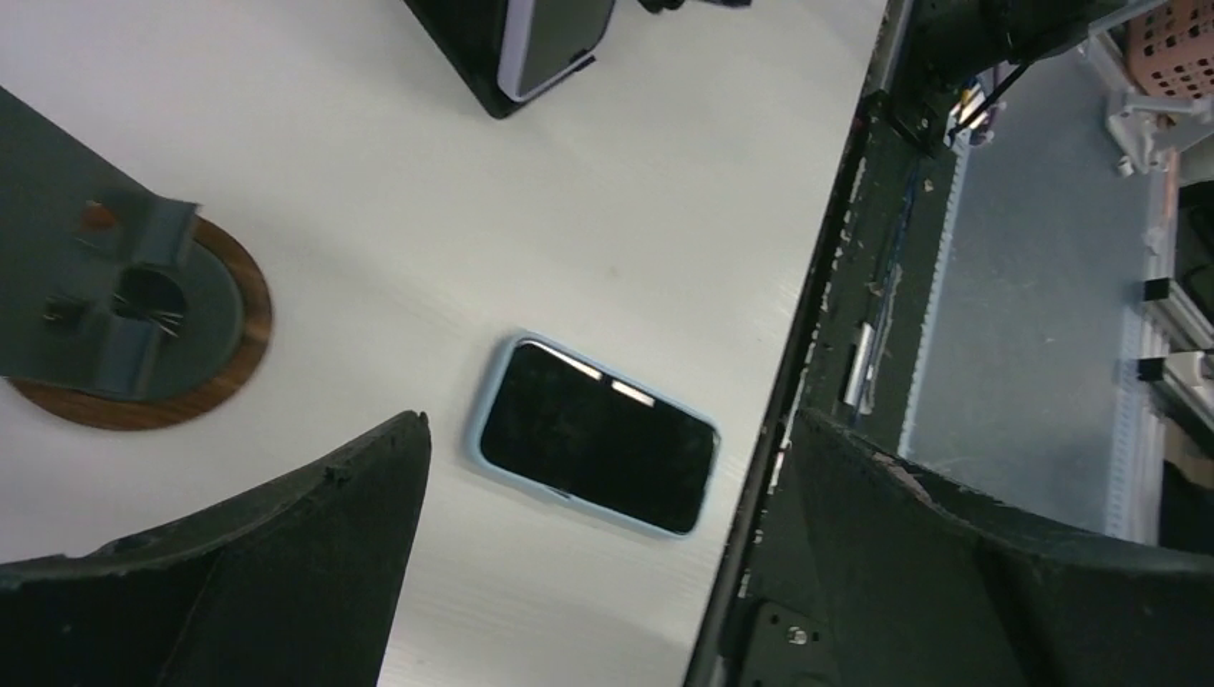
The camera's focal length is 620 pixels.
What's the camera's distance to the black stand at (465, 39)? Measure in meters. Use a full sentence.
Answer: Seen from the camera, the black stand at (465, 39) lies at a depth of 0.333 metres.
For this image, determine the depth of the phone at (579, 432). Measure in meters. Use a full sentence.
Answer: Looking through the camera, the phone at (579, 432) is about 0.337 metres away.
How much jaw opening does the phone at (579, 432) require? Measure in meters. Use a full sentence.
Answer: From the image, the width of the phone at (579, 432) is estimated at 0.075 metres.
